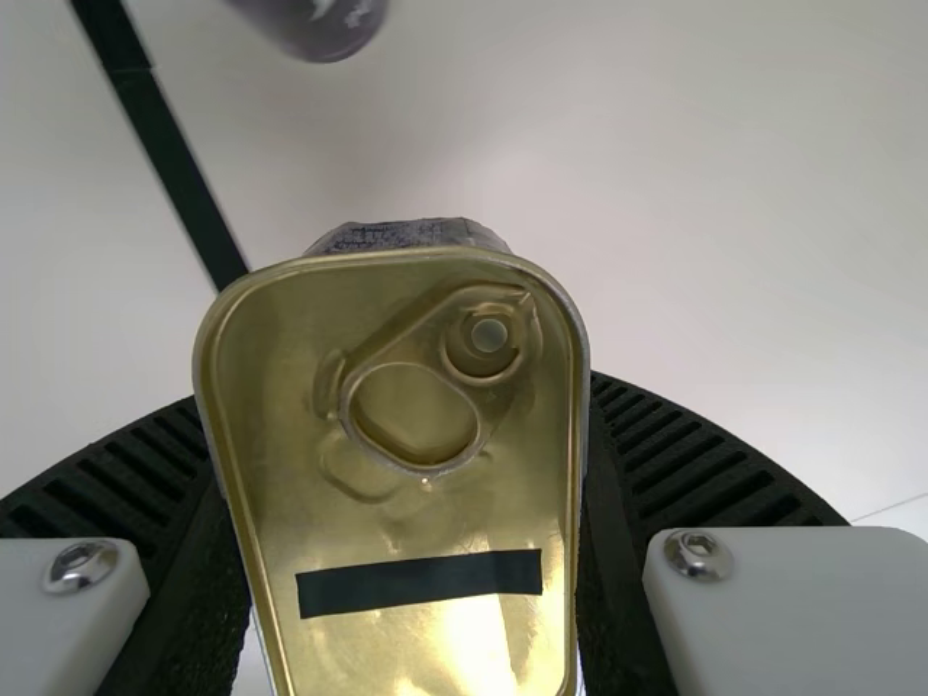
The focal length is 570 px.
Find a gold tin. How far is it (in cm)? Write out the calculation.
Position in the image: (392, 398)
Endpoints: (218, 471), (582, 471)
Apparent size = 582 - 218 = 364 px
True size ~ 5.3 cm
Distance = focal length * true size / apparent size = 570 * 5.3 / 364 = 8.3 cm
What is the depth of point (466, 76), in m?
0.226
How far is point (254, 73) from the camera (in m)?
0.224
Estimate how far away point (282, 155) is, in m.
0.232
